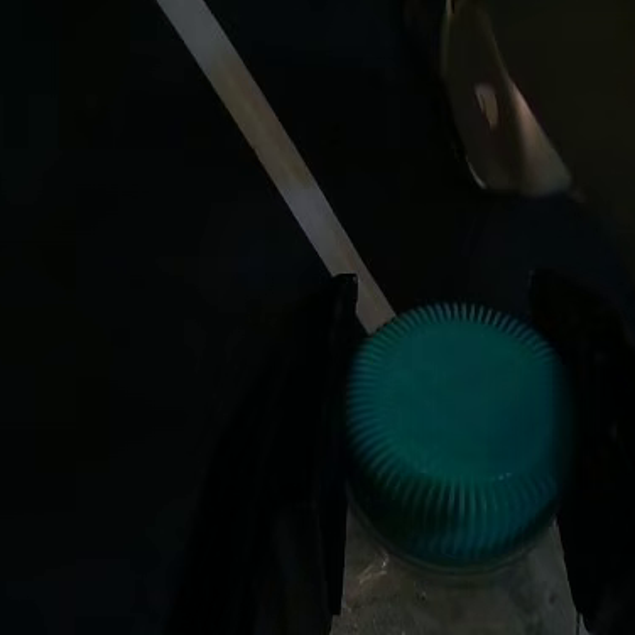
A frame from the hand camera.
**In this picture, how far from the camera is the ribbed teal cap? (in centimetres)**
It's 8cm away.

